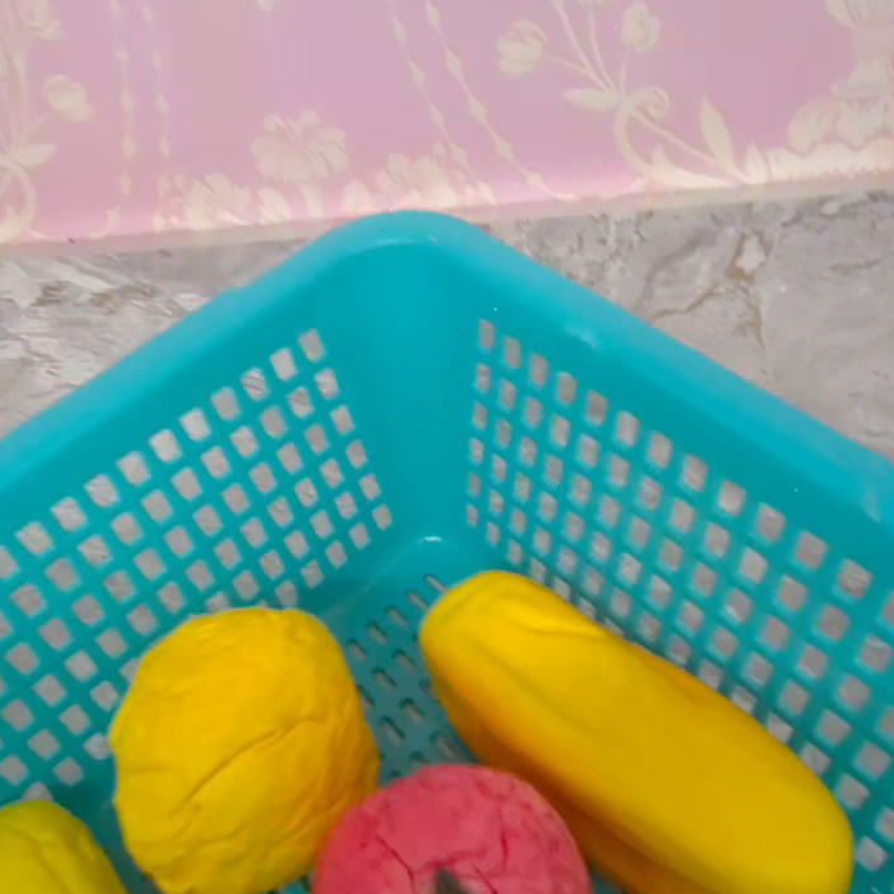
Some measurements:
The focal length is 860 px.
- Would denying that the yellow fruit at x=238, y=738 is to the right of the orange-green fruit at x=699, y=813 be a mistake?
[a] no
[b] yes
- a
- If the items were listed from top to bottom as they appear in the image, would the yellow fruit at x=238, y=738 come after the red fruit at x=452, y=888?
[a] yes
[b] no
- b
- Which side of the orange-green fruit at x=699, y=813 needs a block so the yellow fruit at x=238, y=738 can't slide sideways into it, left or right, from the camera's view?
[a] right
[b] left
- b
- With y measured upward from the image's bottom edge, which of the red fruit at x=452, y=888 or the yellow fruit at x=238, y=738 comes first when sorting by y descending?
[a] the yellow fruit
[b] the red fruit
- a
